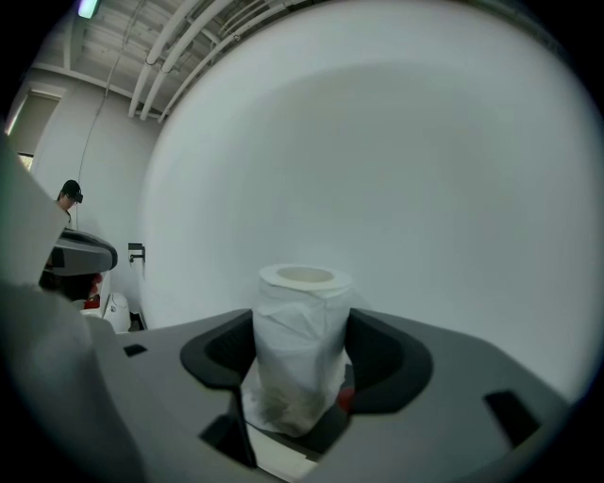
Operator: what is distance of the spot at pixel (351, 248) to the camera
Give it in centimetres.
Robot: about 12.2 centimetres
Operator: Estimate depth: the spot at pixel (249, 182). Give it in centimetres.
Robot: about 18.3 centimetres
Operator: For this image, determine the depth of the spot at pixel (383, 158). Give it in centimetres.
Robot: about 11.2 centimetres
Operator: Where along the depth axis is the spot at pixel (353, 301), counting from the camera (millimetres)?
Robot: about 118 millimetres
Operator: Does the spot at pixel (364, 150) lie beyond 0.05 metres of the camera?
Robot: yes
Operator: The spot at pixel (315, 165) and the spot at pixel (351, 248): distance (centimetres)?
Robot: about 9.4 centimetres
